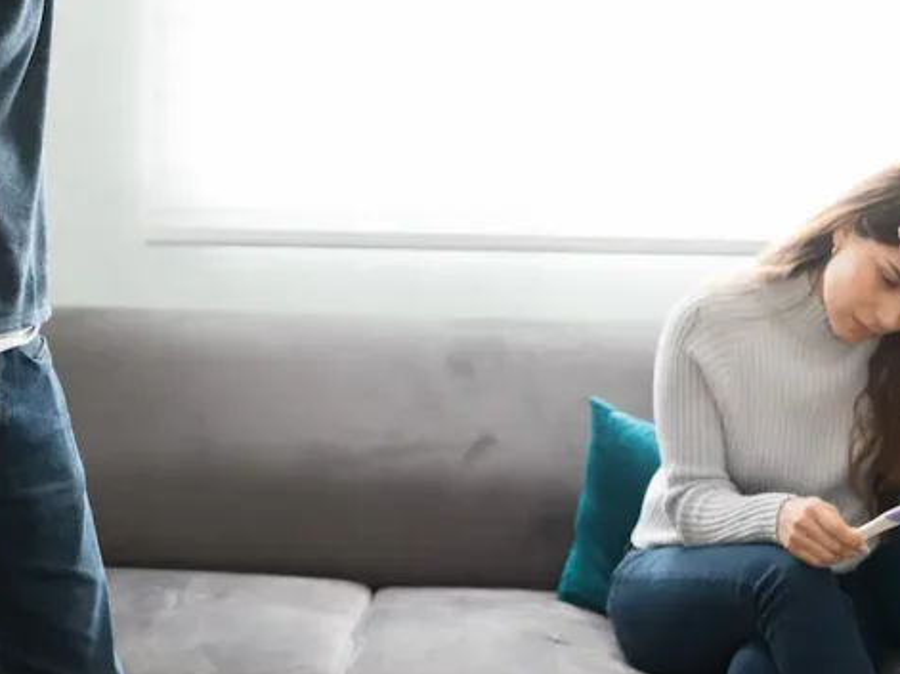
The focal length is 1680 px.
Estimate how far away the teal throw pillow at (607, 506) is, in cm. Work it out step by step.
Edge pixels: (628, 413), (592, 612)
True size ≈ 29.7 cm
Size in the image = √((628 - 592)² + (612 - 413)²) = 202 px
Depth = focal length × true size / size in the image = 1680 × 29.7 / 202 = 247.0 cm
